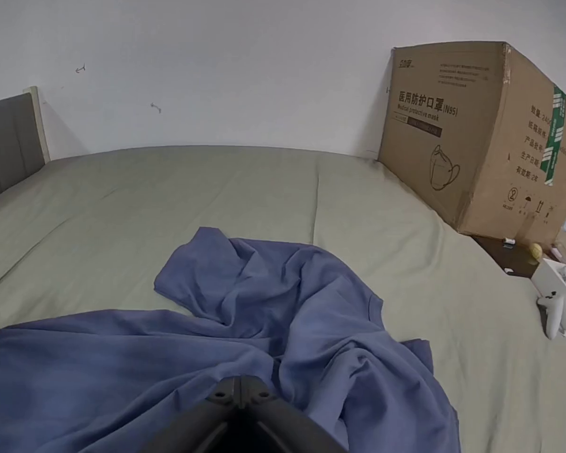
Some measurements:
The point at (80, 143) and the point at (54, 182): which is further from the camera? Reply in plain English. Of the pair the point at (80, 143) and the point at (54, 182), the one farther out is the point at (80, 143).
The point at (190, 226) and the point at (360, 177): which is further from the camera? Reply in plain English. Of the pair the point at (190, 226) and the point at (360, 177), the one farther out is the point at (360, 177).
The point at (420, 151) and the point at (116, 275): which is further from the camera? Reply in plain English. Of the pair the point at (420, 151) and the point at (116, 275), the one farther out is the point at (420, 151).
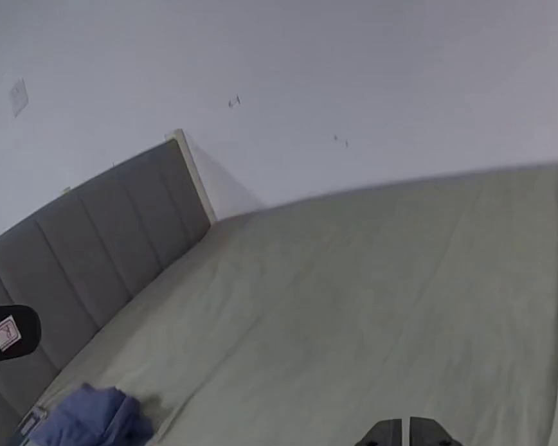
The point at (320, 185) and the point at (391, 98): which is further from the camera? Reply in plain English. Of the pair the point at (320, 185) and the point at (391, 98), the one farther out is the point at (320, 185).
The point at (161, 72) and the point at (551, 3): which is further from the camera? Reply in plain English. Of the pair the point at (161, 72) and the point at (551, 3), the one farther out is the point at (161, 72).
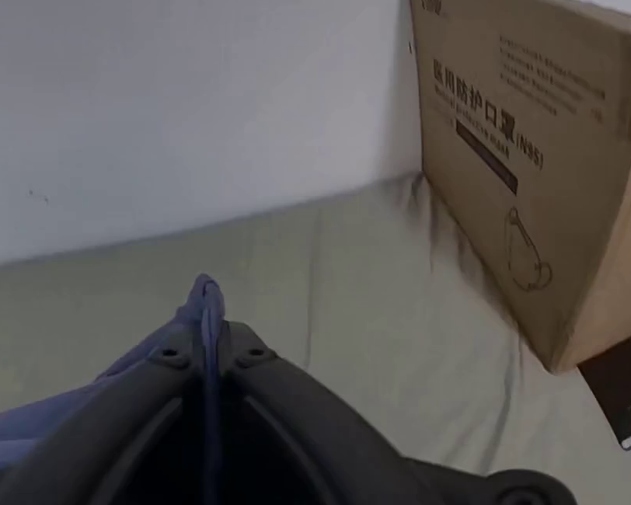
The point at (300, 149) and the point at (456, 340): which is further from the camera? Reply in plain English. Of the pair the point at (300, 149) and the point at (456, 340), the one farther out is the point at (300, 149).
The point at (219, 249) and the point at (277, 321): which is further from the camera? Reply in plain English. Of the pair the point at (219, 249) and the point at (277, 321), the one farther out is the point at (219, 249).
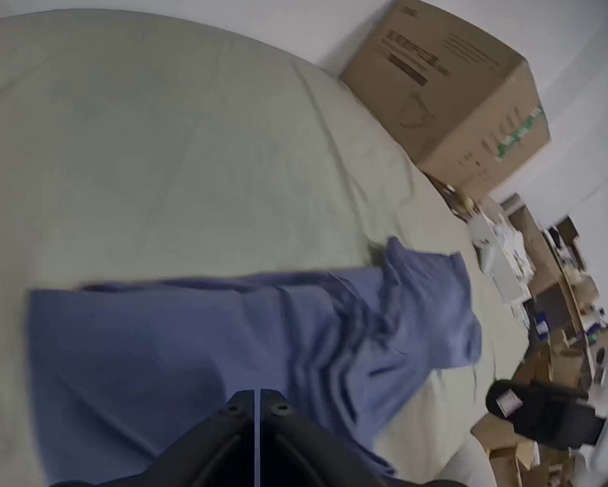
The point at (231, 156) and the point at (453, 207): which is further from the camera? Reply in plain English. Of the pair the point at (231, 156) and the point at (453, 207), the one farther out is the point at (453, 207).
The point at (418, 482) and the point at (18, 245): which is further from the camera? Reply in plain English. Of the pair the point at (418, 482) and the point at (18, 245), the one farther out is the point at (418, 482).
